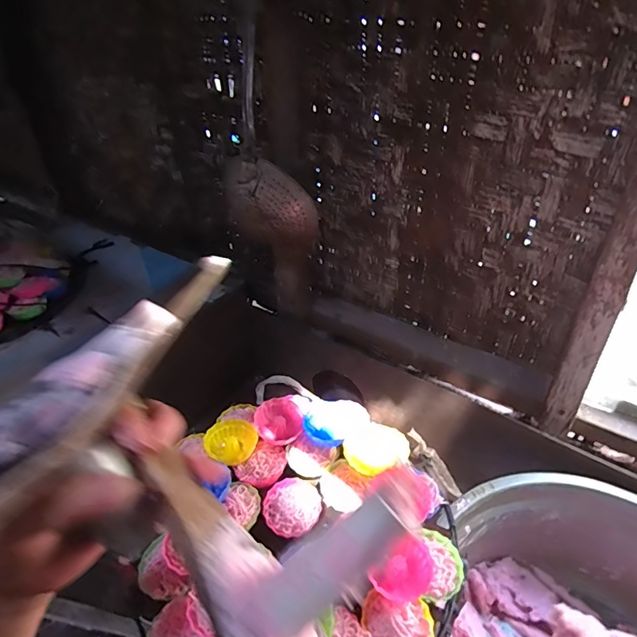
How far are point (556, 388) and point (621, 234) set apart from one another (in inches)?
9.64

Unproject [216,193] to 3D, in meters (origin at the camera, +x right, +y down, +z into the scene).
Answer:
(-0.246, -0.303, 1.016)

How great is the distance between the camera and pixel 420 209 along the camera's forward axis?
29.85 inches

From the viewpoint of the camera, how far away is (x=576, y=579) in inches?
23.64

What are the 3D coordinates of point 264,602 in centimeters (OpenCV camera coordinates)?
(-2.5, 13.3, 20.3)

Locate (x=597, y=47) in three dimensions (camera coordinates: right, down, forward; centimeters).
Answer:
(34.1, -33.2, 50.6)

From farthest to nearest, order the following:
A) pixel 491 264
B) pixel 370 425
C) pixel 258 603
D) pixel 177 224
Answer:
pixel 177 224
pixel 491 264
pixel 370 425
pixel 258 603

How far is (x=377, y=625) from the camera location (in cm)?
36.7

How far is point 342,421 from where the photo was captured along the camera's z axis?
1.765ft

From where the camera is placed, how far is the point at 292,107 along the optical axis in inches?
24.99

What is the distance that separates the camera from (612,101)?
20.37 inches

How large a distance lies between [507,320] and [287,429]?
0.456m

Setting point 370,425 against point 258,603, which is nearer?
point 258,603

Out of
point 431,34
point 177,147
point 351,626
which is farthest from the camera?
point 177,147

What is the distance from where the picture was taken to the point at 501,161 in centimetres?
63.3

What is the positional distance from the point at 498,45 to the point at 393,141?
0.669 ft

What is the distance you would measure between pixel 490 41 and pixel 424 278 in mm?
394

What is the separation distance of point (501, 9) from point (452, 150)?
188mm

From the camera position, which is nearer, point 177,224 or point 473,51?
point 473,51

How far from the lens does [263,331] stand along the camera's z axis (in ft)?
3.568

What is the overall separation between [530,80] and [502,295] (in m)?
0.331

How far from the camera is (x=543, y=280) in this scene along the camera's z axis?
67.3 centimetres

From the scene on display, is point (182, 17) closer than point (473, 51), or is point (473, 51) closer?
point (473, 51)
